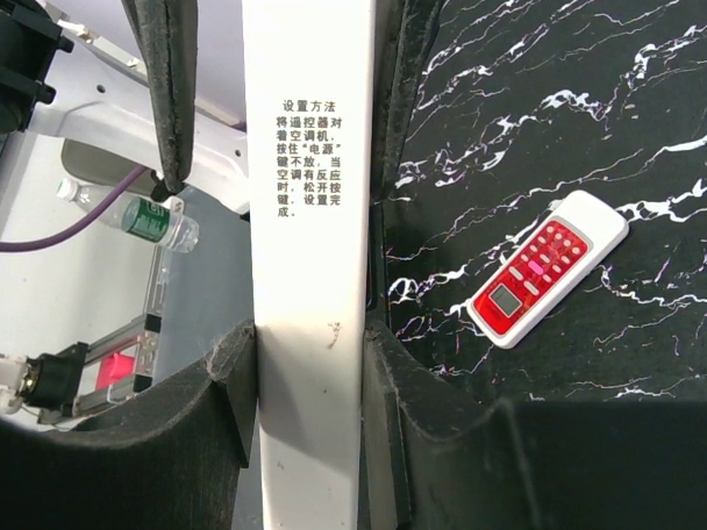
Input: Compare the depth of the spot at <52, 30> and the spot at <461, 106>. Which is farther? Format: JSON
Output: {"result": "spot at <461, 106>"}
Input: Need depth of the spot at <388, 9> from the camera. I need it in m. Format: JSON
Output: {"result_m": 0.122}
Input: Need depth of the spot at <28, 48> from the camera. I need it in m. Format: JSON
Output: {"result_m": 0.351}
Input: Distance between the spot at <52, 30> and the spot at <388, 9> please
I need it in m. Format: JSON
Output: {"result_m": 0.348}
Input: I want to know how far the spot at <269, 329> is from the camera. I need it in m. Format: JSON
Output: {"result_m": 0.129}
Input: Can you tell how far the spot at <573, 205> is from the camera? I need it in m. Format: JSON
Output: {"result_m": 0.396}
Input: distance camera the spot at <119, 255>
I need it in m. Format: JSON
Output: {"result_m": 2.228}
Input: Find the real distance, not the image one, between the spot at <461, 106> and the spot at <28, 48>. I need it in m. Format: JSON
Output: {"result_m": 0.395}
